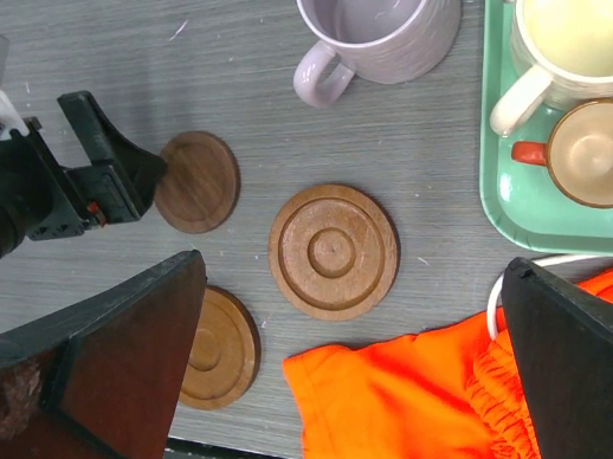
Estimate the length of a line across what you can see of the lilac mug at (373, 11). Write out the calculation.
True span ≈ 11.0 cm
Opposite edges: (299, 11), (459, 11)
Span in the image = 459 − 299 = 160 px
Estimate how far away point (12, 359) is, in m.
0.072
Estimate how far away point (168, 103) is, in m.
0.462
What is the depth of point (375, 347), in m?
0.401
